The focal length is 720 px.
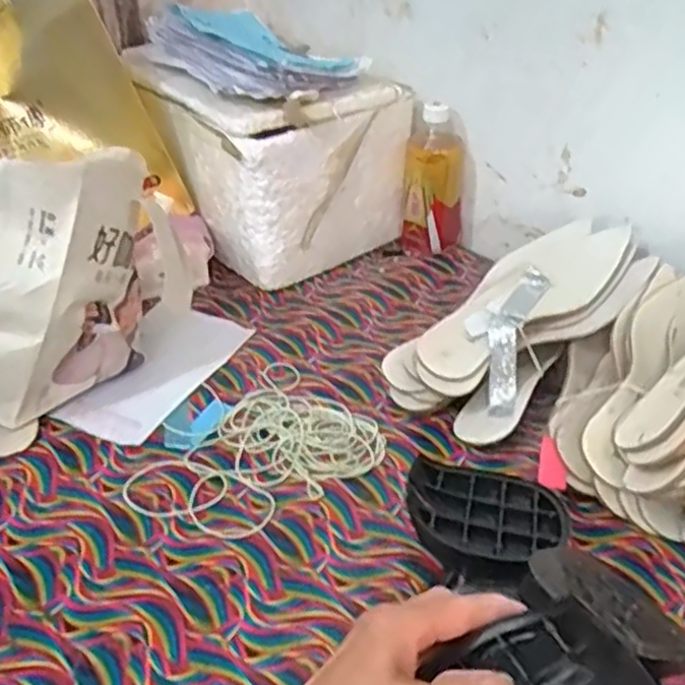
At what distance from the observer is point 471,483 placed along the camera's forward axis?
1.862ft

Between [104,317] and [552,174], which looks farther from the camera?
[552,174]

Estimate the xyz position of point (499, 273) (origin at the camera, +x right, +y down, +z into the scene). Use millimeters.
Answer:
(164, -72, 746)

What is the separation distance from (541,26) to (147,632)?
2.354 feet

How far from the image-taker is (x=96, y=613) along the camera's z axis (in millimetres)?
514

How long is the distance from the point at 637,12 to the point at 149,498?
2.143 ft

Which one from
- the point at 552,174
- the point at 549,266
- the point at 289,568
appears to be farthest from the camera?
the point at 552,174

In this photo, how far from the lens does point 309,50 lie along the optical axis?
95.6 cm

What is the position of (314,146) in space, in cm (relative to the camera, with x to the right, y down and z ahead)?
(-3.2, -22.3, 81.7)

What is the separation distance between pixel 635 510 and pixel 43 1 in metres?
0.85

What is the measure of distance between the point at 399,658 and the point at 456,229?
0.69 metres

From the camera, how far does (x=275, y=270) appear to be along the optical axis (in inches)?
33.95

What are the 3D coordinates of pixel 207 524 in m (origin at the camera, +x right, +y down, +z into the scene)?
(-0.109, 0.147, 0.578)

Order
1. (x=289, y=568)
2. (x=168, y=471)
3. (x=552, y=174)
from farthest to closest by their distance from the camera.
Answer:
(x=552, y=174) > (x=168, y=471) > (x=289, y=568)

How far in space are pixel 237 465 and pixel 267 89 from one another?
40.9 centimetres

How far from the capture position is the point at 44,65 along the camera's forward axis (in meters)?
0.86

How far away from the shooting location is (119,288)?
2.238ft

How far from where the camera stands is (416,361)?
26.43 inches

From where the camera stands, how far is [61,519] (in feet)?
1.92

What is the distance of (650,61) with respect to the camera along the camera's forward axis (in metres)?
0.71

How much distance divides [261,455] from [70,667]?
22.7 cm

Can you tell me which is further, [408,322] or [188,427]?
[408,322]

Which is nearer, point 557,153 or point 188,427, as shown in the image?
point 188,427
